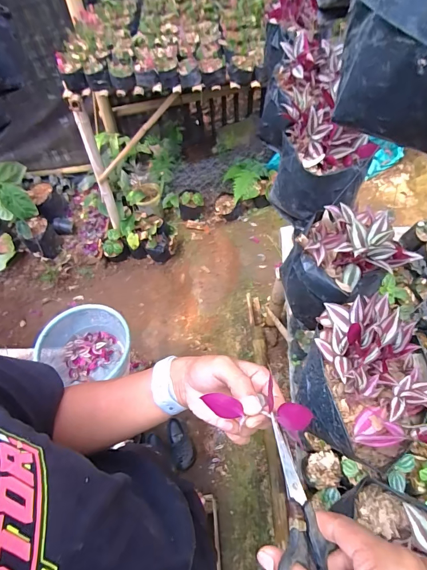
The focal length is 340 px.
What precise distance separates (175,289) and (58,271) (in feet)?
2.661

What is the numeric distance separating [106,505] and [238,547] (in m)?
1.622

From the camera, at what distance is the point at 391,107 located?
209 millimetres

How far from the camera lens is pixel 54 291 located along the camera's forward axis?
229.6cm

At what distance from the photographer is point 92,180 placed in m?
2.332

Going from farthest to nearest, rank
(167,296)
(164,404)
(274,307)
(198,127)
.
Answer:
(198,127)
(167,296)
(274,307)
(164,404)

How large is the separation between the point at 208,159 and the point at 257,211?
0.512 m

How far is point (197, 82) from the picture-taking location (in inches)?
62.83

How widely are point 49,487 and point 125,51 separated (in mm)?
1808

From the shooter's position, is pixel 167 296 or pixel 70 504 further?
pixel 167 296

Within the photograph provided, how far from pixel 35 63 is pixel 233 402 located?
2.637 meters

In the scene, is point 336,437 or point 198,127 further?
point 198,127

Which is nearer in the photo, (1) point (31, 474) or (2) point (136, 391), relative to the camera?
(1) point (31, 474)

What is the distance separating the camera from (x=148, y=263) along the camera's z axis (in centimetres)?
238.3

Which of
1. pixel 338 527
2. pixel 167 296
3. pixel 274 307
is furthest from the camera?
pixel 167 296

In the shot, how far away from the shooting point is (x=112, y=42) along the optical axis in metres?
1.626

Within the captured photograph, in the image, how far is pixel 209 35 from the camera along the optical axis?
165.3 cm

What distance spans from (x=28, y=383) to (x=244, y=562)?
1627mm

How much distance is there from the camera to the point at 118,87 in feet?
5.238

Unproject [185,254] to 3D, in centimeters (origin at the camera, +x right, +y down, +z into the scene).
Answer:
(-18.7, -18.3, 230.7)

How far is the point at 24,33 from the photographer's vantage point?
2031mm

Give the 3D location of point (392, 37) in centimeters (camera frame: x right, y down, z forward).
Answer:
(9.5, -13.0, 19.1)

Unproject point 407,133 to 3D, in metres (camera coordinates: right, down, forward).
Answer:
(0.120, -0.092, 0.217)
